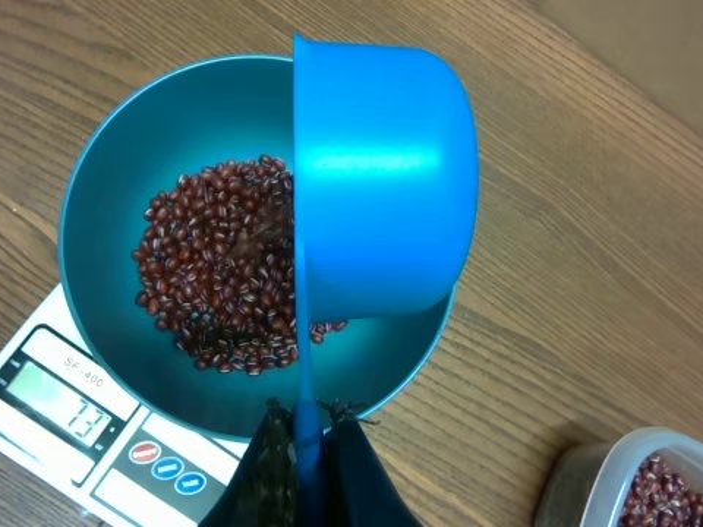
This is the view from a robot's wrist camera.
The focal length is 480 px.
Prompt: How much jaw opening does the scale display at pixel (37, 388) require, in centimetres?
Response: 1.8

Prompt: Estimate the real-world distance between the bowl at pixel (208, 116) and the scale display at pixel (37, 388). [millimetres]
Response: 164

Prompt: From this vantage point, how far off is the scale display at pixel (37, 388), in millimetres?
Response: 241

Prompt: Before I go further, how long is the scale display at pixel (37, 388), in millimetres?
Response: 51

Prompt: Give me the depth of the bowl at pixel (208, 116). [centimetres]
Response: 23.5

